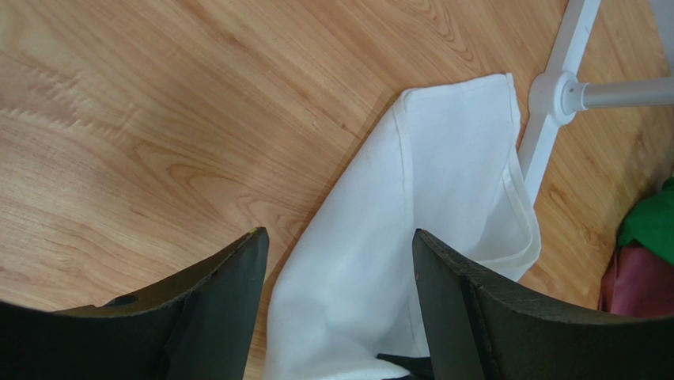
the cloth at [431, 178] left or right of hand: right
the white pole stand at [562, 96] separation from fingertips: 32.9cm
